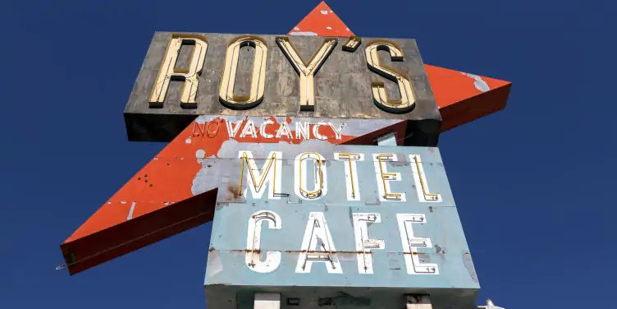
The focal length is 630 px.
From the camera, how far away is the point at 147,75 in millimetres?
17438

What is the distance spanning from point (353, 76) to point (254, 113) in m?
3.37

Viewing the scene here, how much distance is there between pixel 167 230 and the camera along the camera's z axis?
13750 millimetres

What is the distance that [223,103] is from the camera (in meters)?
16.3

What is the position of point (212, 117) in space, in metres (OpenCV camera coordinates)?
(-2.44, -0.94, 15.86)

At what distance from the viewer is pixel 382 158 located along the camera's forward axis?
1459cm

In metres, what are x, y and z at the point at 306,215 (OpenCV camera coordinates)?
(-0.04, 1.25, 12.84)

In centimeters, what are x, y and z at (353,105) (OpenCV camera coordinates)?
(118, -129, 1661)

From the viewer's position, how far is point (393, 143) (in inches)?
613

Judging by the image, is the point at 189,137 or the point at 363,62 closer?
the point at 189,137

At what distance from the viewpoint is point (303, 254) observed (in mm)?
11945

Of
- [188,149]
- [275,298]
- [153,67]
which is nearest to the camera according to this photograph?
[275,298]

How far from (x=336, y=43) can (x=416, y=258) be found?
920 centimetres

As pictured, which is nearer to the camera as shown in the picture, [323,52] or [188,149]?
[188,149]

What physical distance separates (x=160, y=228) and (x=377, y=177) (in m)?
4.90

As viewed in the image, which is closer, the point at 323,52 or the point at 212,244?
the point at 212,244

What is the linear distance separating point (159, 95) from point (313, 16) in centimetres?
730

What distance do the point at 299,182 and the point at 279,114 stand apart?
2.93m

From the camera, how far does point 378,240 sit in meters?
12.4

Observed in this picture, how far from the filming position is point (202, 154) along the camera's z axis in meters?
14.6

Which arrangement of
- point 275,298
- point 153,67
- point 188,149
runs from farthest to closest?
1. point 153,67
2. point 188,149
3. point 275,298

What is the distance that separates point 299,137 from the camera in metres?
15.3

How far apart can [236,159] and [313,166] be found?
1.78 meters
